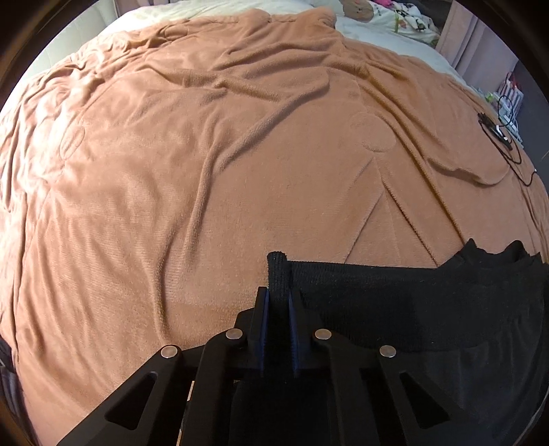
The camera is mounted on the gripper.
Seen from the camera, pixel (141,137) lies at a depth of 6.5 inches.
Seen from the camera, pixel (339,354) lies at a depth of 2.6 inches.
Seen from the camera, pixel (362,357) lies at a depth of 2.5 inches.
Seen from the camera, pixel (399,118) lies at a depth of 7.1 inches.
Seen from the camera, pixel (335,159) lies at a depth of 6.5 inches.
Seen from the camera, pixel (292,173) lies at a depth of 6.2 inches.
